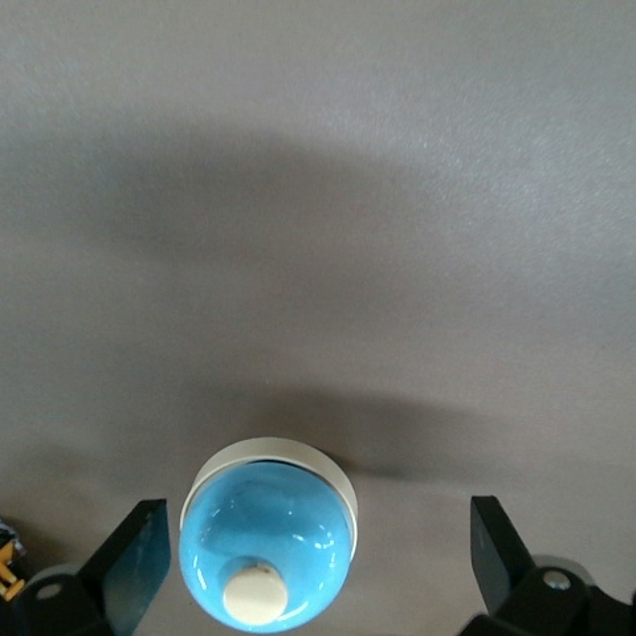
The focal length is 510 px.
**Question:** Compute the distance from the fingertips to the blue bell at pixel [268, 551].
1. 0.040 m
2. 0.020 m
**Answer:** 2. 0.020 m

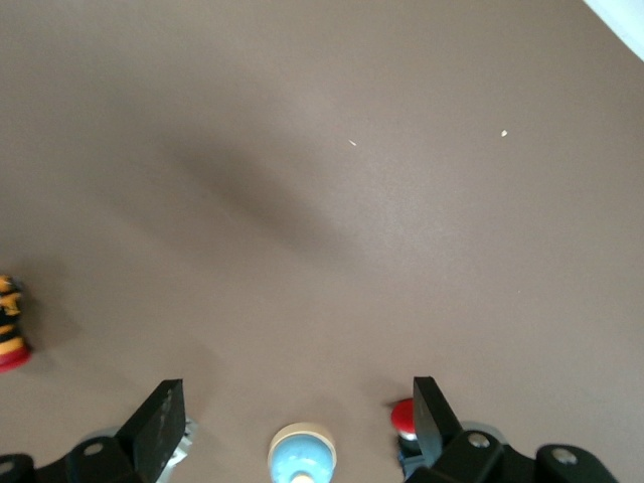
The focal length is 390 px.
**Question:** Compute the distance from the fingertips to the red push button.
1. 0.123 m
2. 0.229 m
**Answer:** 2. 0.229 m

